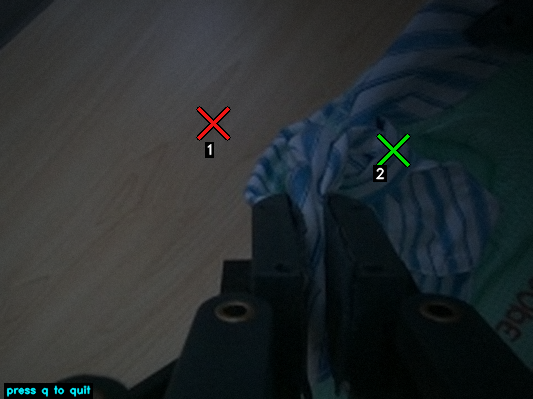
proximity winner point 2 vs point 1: point 2
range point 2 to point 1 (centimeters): 19
